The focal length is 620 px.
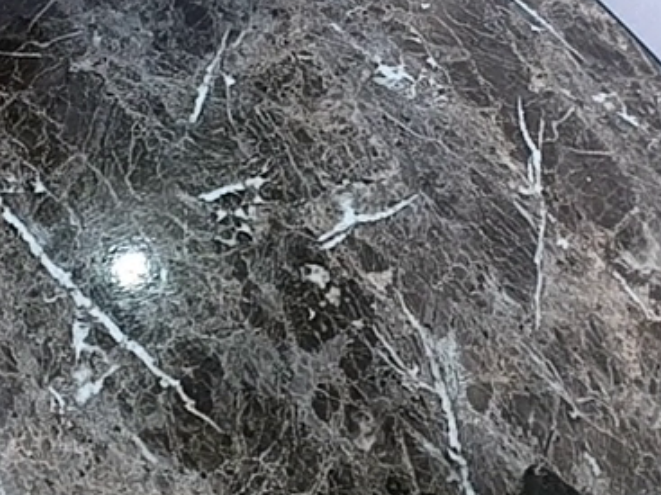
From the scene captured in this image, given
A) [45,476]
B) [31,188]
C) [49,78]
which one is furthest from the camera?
[49,78]

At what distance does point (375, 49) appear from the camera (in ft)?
1.379

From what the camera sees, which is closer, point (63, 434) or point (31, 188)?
point (63, 434)

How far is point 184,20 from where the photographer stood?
40.4 centimetres

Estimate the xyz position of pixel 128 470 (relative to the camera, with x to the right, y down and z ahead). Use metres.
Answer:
(-0.094, 0.110, 0.275)

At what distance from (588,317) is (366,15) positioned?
26.2 cm

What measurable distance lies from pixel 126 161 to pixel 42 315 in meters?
0.106

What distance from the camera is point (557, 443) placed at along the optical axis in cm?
31.9

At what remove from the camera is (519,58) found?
0.443 meters

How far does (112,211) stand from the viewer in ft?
1.089

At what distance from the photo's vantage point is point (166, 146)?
357 mm

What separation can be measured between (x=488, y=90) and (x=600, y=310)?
17.1 cm

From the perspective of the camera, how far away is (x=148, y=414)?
0.288 m

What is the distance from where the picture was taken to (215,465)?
284 mm

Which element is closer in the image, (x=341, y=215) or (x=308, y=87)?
(x=341, y=215)

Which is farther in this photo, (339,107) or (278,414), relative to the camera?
(339,107)

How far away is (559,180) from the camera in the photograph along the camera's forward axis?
397mm

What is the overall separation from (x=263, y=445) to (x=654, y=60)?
1.472 ft

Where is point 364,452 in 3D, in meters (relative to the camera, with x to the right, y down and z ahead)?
(0.019, 0.103, 0.300)

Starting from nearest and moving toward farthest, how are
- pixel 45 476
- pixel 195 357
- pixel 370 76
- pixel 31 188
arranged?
1. pixel 45 476
2. pixel 195 357
3. pixel 31 188
4. pixel 370 76

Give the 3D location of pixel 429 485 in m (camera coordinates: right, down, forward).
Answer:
(0.053, 0.121, 0.298)

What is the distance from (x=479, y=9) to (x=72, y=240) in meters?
0.352

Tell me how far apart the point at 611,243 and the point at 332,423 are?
0.719 ft
